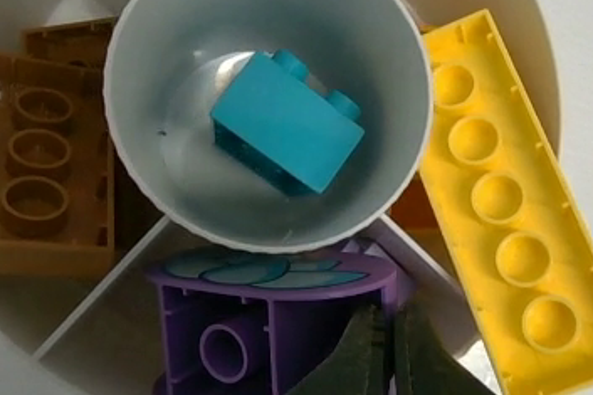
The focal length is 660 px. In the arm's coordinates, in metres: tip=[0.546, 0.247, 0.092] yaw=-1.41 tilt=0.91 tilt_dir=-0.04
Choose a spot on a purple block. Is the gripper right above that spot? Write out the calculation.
Purple block: pixel (249, 320)
Spot straight below the gripper: (317, 283)
Gap right in the picture ≈ -0.030 m
Gap up in the picture ≈ 0.001 m
Picture right, in the arm's axes = (cos(yaw), sin(yaw)) = (cos(-1.41), sin(-1.41)) = (0.160, -0.987)
Picture up, in the arm's axes = (-sin(yaw), cos(yaw)) = (0.987, 0.160)
Move = gap right × picture right + gap up × picture up = -0.030 × (0.160, -0.987) + 0.001 × (0.987, 0.160) = (-0.004, 0.030) m
Goal = tip + move = (0.546, 0.247) + (-0.004, 0.030) = (0.542, 0.277) m
Length of the move = √((-0.004)² + 0.030²) = 0.030 m
Lined up (within 0.02 m)? 0.030 ≥ 0.02, so no
